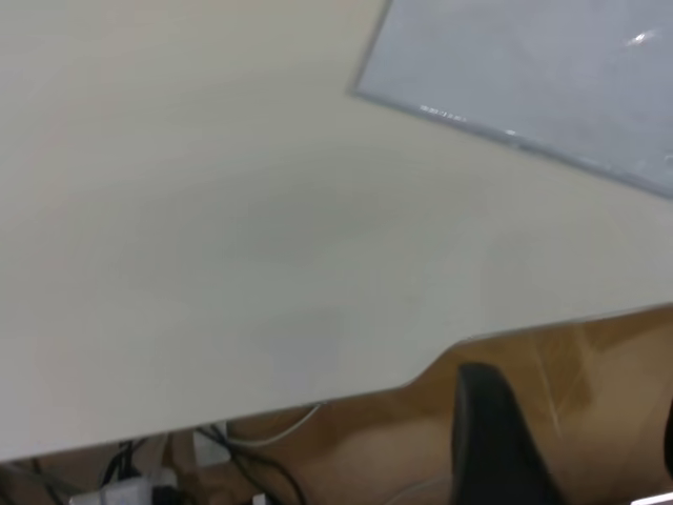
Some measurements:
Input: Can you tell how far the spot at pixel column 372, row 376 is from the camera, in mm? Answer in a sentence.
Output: Its depth is about 456 millimetres.
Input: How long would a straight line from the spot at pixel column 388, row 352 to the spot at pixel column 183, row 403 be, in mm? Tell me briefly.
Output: About 147 millimetres apart.
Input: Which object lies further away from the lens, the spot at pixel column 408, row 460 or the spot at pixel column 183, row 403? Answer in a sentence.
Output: The spot at pixel column 408, row 460 is the farther one.
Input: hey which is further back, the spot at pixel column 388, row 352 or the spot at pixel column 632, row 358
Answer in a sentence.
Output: The spot at pixel column 632, row 358 is the more distant one.
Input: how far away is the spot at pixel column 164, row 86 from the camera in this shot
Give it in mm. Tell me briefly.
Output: Estimated at 515 millimetres.
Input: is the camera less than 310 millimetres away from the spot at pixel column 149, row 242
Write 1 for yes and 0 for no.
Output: 0
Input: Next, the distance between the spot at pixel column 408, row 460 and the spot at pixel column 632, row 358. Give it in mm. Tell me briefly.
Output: 517 millimetres
